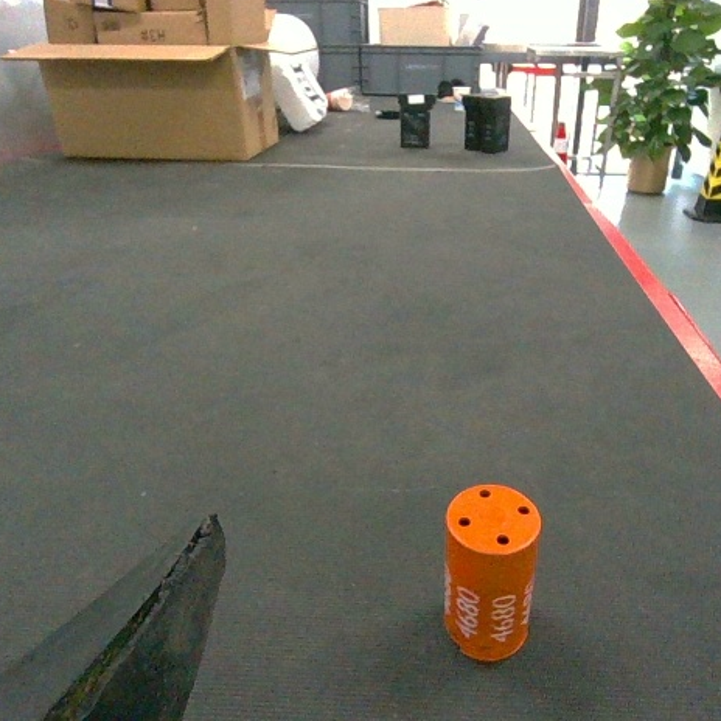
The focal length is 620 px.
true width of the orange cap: 4.1 cm.
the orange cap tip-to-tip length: 8.8 cm.
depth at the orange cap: 27.5 cm.
